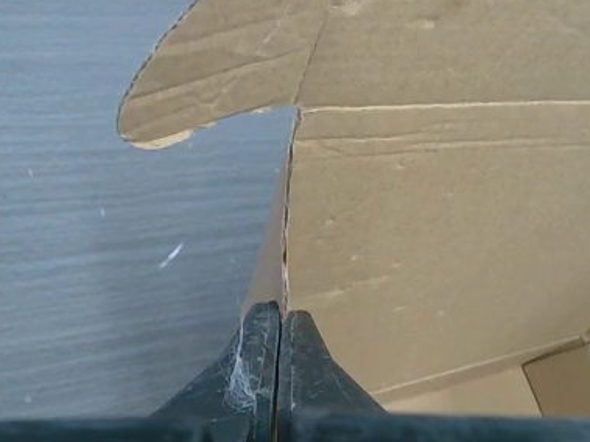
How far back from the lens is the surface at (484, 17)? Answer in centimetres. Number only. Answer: 15
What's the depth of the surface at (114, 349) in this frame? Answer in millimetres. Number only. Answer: 369
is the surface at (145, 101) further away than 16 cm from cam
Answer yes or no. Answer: no
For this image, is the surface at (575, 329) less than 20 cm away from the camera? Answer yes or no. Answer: no
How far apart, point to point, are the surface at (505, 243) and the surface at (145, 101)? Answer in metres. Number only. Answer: 0.18
